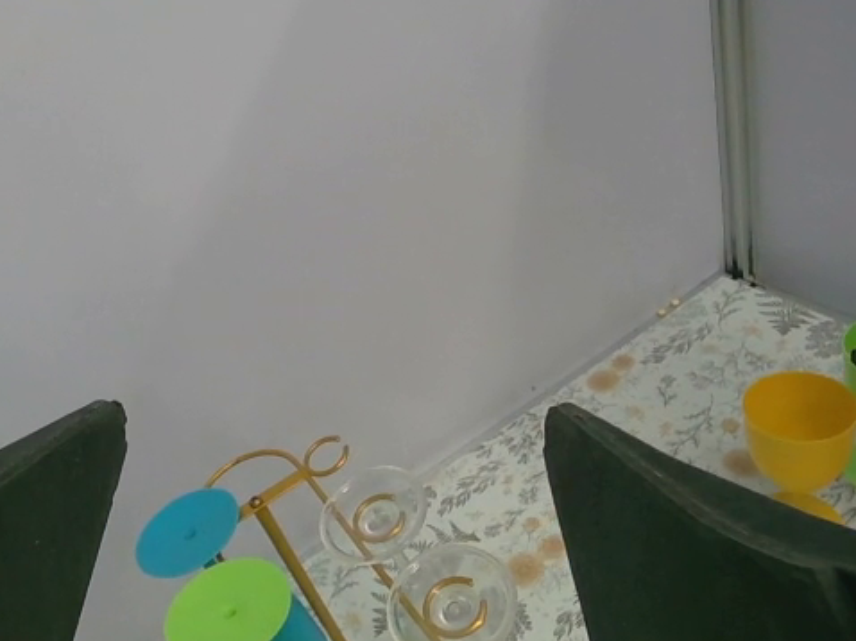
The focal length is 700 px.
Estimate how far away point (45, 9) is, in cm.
52.7
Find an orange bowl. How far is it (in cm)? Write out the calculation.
Location: (803, 414)
Edge pixels: (801, 373), (801, 491)
Size in the image = 491 - 373 = 118 px
True size ~ 10.2 cm
Depth = focal length * true size / size in the image = 700 * 10.2 / 118 = 60.5 cm
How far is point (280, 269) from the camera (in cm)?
70.0
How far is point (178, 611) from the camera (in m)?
0.408
